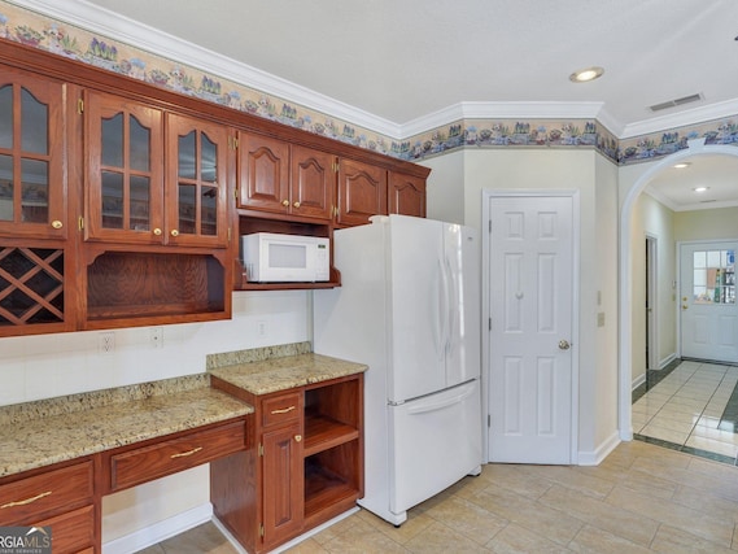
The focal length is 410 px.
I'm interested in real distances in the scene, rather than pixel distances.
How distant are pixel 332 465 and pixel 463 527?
898 millimetres

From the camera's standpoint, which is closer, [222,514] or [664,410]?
[222,514]

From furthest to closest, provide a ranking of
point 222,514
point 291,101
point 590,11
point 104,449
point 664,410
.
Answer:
1. point 664,410
2. point 291,101
3. point 222,514
4. point 590,11
5. point 104,449

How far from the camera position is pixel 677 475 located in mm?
2846

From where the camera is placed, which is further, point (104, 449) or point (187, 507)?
point (187, 507)

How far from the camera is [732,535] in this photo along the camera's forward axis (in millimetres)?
2189

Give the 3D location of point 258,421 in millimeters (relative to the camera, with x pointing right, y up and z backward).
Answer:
(-547, -718, -2061)

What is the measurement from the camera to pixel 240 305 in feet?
8.49

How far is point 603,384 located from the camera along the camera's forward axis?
3268 mm

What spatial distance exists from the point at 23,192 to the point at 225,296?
3.02ft

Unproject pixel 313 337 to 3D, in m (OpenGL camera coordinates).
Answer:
(-0.39, -0.43, -2.91)

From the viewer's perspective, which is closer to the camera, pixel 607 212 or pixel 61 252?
pixel 61 252

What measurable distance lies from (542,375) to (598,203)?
4.61 ft

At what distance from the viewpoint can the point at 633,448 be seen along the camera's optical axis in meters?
3.33

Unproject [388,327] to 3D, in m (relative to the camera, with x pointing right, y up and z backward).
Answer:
(0.11, -0.29, -2.34)

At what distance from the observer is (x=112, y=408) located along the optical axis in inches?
80.4

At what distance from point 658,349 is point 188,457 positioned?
670 centimetres

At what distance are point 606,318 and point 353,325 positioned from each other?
218 cm

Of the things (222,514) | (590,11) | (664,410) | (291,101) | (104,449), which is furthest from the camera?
(664,410)

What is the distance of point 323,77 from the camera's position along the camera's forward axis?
269cm

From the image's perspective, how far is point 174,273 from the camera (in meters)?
2.31

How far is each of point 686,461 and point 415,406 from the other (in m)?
2.37

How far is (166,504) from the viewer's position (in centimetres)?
232
